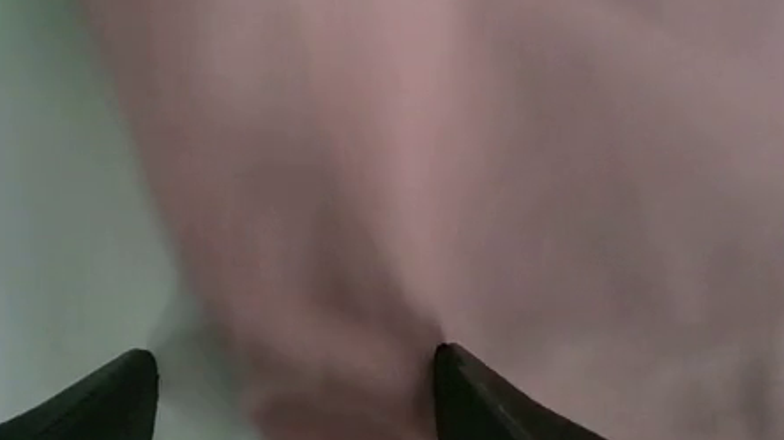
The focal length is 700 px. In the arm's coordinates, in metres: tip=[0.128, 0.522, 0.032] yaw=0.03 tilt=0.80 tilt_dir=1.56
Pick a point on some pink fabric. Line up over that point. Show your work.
Pink fabric: pixel (530, 103)
Going straight down, the gripper lands at: (295, 362)
Gap right in the image ≈ 0.049 m
Gap up in the image ≈ 0.054 m
Image right, in the arm's axes = (cos(yaw), sin(yaw)) = (cos(0.03), sin(0.03)) = (1.000, 0.030)
Image up, in the arm's axes = (-sin(yaw), cos(yaw)) = (-0.030, 1.000)
Move = gap right · image right + gap up · image up = 0.049 · (1.000, 0.030) + 0.054 · (-0.030, 1.000) = (0.047, 0.055) m
Target = tip + move = (0.128, 0.522) + (0.047, 0.055) = (0.175, 0.577) m
Length of the move = √(0.047² + 0.055²) = 0.072 m
Lined up before the move (within 0.02 m)? 0.072 ≥ 0.02, so no
